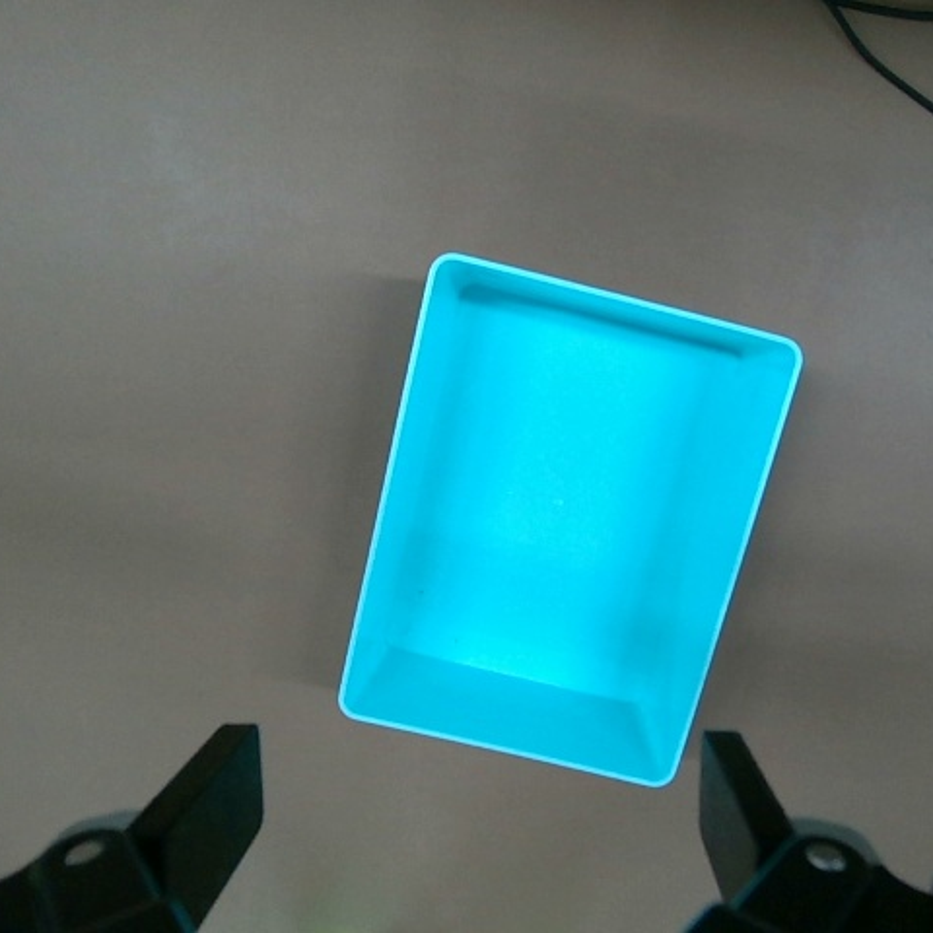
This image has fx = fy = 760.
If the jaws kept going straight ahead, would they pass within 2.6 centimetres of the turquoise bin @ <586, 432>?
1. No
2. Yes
1
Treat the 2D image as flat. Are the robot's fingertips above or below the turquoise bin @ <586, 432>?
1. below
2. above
1
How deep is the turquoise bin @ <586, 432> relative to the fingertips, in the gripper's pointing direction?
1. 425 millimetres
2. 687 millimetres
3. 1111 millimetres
1
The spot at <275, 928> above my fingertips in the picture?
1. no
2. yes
1
